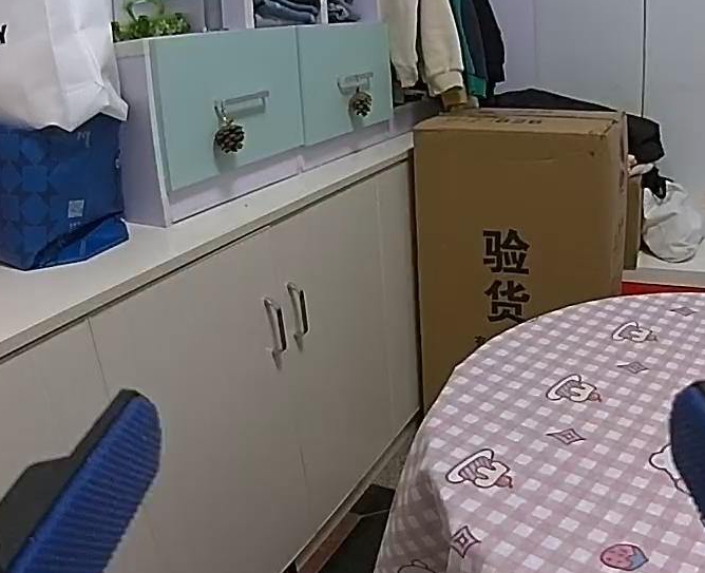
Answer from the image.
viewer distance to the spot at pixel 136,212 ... 1.0 m
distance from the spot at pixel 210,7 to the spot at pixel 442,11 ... 0.7 m
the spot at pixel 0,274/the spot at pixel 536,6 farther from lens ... The spot at pixel 536,6
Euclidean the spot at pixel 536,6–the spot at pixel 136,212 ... 1.4 m
